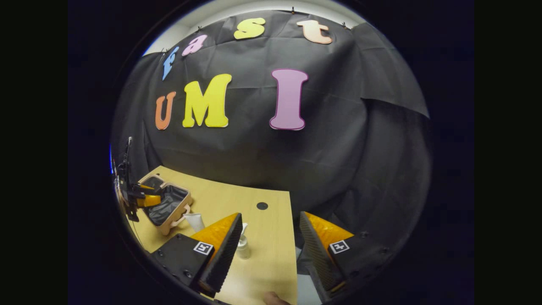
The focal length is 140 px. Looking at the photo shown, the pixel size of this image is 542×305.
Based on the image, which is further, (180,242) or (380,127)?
(380,127)

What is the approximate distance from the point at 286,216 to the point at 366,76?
954 millimetres

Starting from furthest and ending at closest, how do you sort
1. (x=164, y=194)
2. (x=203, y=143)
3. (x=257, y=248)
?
1. (x=203, y=143)
2. (x=164, y=194)
3. (x=257, y=248)

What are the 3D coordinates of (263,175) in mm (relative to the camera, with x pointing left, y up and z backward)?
(38, -62, -772)

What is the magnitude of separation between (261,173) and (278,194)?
0.525 feet

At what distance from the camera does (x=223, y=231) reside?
0.101 meters

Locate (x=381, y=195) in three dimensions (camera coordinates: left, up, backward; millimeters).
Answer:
(-569, -173, -528)

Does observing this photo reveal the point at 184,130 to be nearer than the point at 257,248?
No

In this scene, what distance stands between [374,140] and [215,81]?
3.034 feet

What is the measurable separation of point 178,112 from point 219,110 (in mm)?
332

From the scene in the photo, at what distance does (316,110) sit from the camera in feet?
1.995

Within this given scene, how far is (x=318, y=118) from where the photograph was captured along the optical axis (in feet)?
2.049

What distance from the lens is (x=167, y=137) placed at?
2.508 ft

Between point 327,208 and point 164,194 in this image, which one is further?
point 327,208

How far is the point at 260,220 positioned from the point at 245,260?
220 mm

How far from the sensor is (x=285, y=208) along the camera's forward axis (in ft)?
2.097

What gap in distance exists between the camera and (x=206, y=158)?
2.492 ft

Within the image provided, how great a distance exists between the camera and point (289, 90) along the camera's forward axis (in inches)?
22.34

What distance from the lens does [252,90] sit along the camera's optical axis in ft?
1.924

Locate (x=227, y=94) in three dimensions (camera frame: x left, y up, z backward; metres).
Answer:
(0.220, 0.410, -0.607)

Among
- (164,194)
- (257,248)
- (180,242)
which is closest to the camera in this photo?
(180,242)

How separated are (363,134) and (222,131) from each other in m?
0.777

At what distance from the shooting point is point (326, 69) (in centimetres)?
50.3
